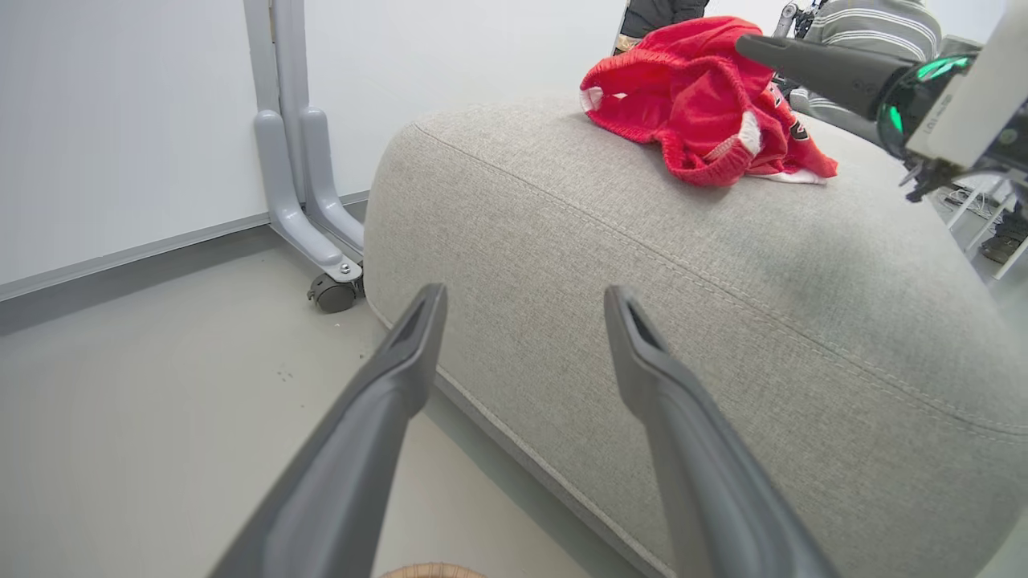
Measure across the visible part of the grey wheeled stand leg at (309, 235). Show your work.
Physical size ≈ 27.9 cm
Opposite edges: (255, 134), (348, 307)
Apparent size = √((348 − 255)² + (307 − 134)²) = 196 px
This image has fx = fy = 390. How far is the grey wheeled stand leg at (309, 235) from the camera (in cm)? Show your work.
Distance = focal length × physical size ÷ apparent size = 390 × 27.9 ÷ 196 = 55.5 cm
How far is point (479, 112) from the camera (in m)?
0.36
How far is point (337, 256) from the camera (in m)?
0.58
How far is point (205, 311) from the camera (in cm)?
53.0
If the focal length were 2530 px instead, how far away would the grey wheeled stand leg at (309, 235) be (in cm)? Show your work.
Distance = focal length × physical size ÷ apparent size = 2530 × 27.9 ÷ 196 = 360.1 cm
